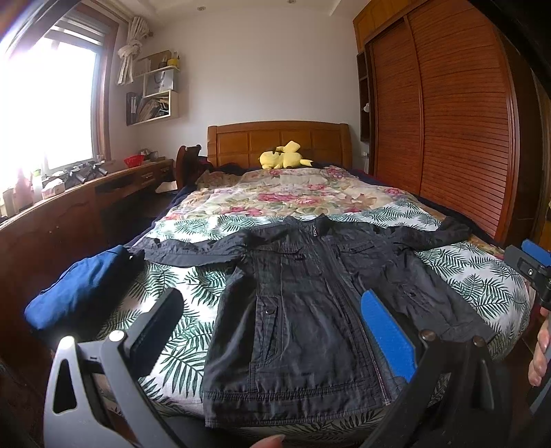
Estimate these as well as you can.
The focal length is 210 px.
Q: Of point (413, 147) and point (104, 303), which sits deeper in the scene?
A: point (413, 147)
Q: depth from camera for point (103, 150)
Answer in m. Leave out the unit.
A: 1.353
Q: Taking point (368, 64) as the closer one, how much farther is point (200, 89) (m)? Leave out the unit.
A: 0.420
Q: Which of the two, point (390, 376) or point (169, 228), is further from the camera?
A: point (169, 228)
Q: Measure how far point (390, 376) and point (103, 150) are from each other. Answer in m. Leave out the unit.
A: 2.247
